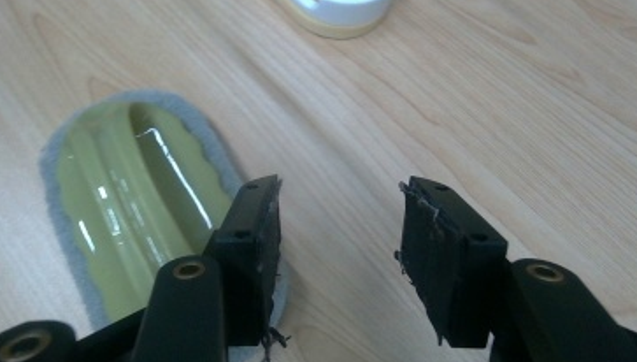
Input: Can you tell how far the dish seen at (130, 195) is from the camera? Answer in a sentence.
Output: The range from the camera to the dish seen at (130, 195) is 14.1 centimetres.
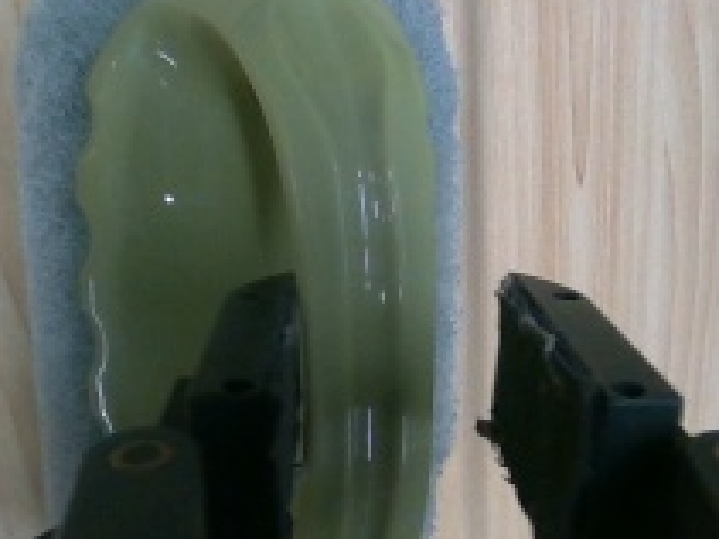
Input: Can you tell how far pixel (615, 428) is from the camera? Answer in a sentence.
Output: The range from the camera to pixel (615, 428) is 7.5 centimetres.
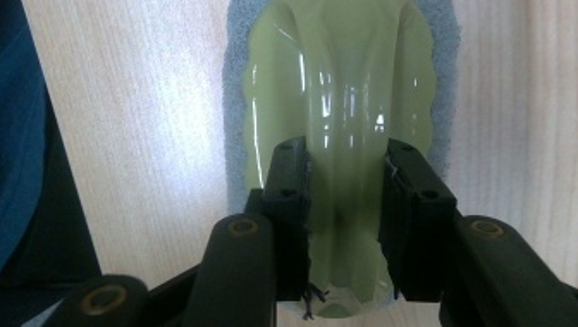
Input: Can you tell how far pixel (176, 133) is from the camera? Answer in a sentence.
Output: The range from the camera to pixel (176, 133) is 16.3 centimetres.
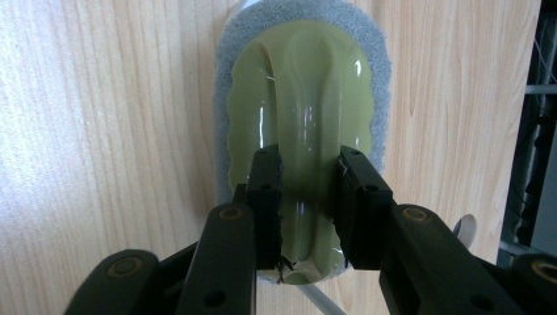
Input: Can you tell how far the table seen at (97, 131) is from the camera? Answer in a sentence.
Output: The range from the camera to the table seen at (97, 131) is 13.5 centimetres.
